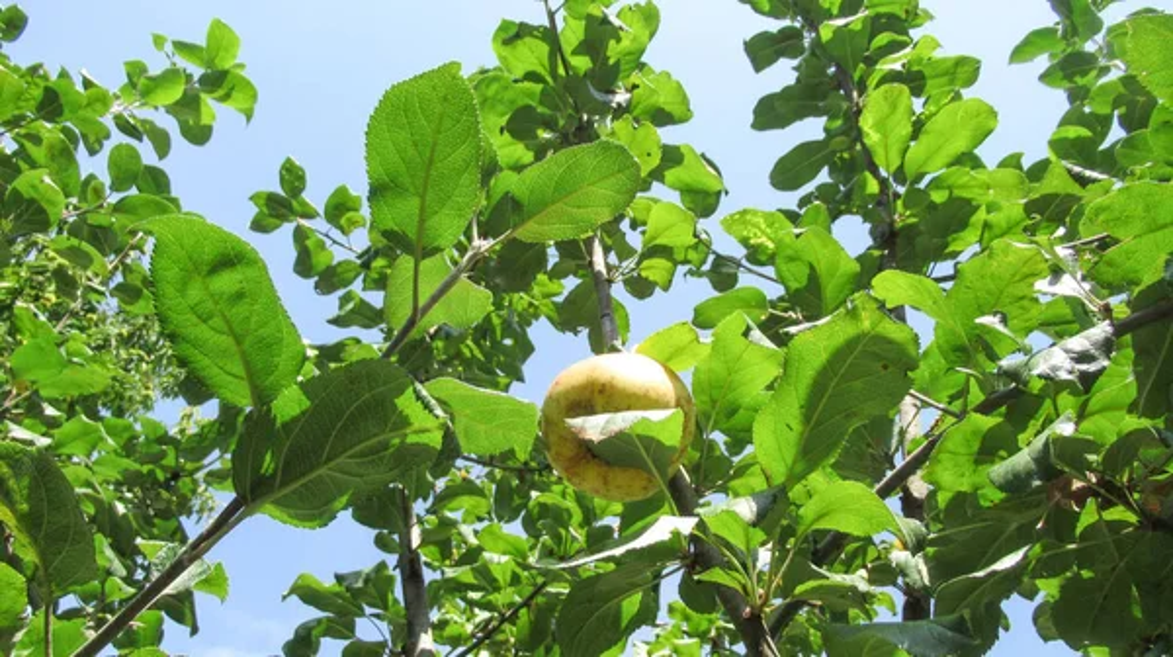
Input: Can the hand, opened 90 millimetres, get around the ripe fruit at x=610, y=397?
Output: yes
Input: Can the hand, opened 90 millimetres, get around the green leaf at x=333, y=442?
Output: yes
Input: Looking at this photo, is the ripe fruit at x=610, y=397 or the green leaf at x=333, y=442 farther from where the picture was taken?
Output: the ripe fruit
